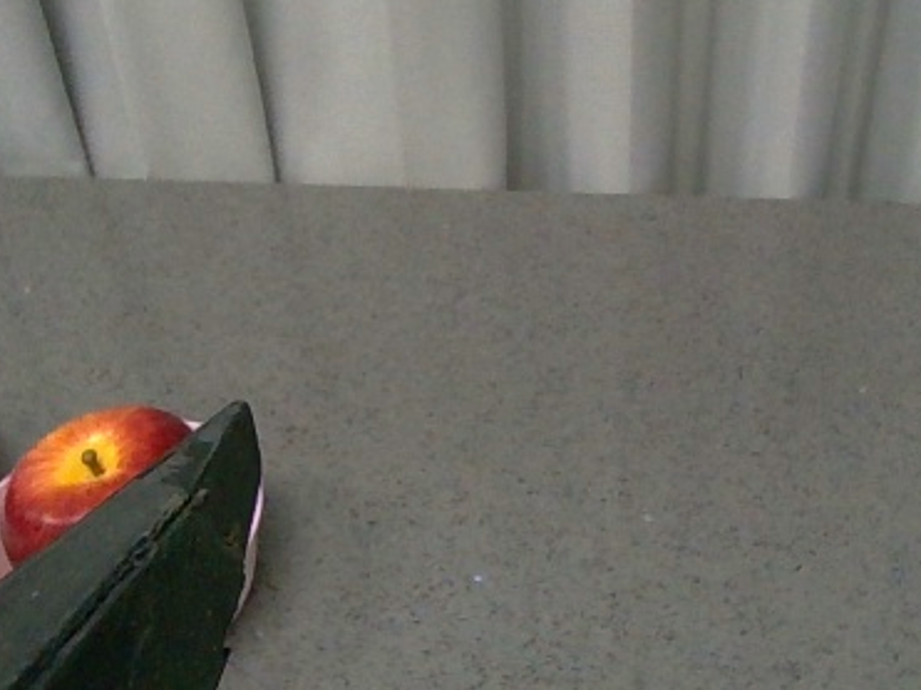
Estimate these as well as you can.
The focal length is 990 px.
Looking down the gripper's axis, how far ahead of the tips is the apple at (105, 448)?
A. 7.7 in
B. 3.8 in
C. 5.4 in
A
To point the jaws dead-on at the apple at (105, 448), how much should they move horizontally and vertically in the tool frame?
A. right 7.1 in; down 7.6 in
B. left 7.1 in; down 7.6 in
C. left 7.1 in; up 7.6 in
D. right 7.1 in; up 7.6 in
B
